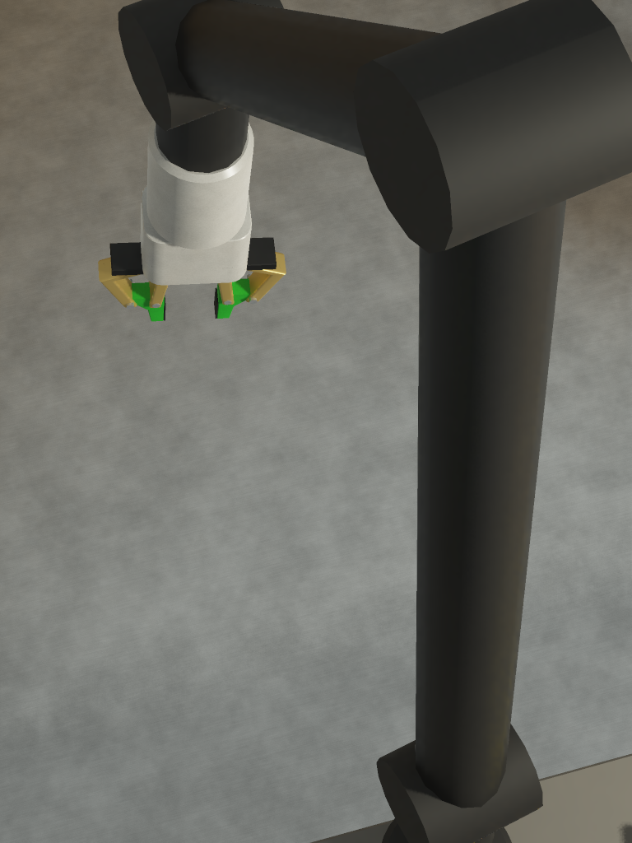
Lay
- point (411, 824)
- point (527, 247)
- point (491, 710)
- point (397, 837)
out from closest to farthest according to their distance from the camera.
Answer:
1. point (527, 247)
2. point (491, 710)
3. point (411, 824)
4. point (397, 837)

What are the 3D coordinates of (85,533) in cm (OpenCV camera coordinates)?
(-27.6, 13.3, 201.0)

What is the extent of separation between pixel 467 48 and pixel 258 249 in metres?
0.487

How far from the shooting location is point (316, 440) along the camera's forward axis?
2078mm

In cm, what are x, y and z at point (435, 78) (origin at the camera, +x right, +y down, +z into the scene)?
(3.3, -9.6, 47.0)

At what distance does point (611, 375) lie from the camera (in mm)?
2126

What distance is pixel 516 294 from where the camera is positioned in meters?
0.530

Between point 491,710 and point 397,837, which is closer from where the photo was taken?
point 491,710

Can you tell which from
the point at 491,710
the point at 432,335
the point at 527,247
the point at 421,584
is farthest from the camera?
the point at 491,710

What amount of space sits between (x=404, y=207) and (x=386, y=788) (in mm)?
450

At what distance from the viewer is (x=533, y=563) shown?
197.8cm

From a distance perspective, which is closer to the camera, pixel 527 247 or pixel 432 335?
pixel 527 247

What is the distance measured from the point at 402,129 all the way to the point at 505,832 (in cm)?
59.3

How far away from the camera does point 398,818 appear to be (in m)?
0.879

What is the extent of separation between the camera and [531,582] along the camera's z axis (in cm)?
196.4

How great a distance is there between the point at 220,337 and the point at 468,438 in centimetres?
159.2

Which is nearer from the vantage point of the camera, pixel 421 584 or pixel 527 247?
pixel 527 247

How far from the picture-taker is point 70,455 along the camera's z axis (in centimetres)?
207.1

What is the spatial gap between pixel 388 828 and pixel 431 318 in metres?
0.502

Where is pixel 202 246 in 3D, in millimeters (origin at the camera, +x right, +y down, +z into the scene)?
(-60, -93, 895)

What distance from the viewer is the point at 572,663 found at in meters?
1.906

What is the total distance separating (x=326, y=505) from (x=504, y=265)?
59.72 inches

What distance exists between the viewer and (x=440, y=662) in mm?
726
